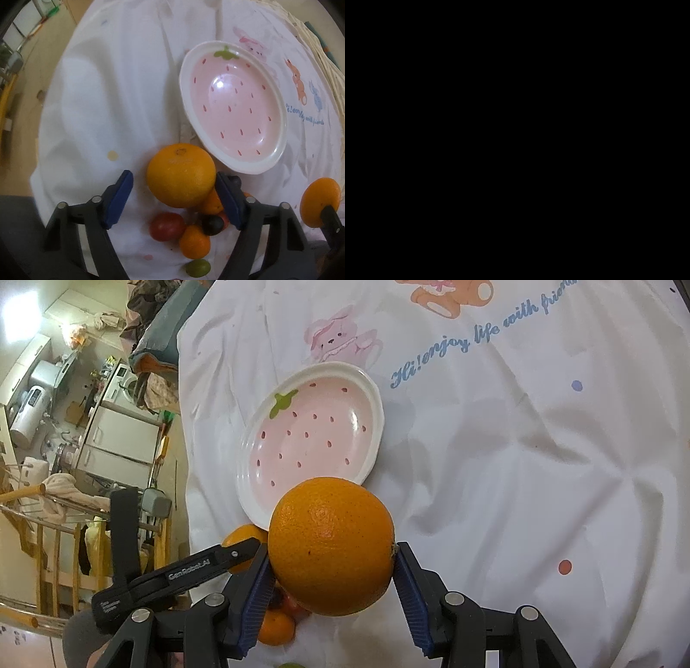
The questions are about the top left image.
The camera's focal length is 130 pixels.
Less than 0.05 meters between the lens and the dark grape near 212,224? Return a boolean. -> false
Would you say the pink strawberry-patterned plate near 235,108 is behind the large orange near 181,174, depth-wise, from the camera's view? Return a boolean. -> true
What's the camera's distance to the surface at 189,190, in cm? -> approximately 9.3 centimeters
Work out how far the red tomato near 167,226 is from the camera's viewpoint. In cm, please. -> approximately 10.7 centimeters
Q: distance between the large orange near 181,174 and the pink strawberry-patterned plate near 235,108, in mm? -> approximately 133 millimeters
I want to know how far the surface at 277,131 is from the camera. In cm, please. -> approximately 17.0 centimeters
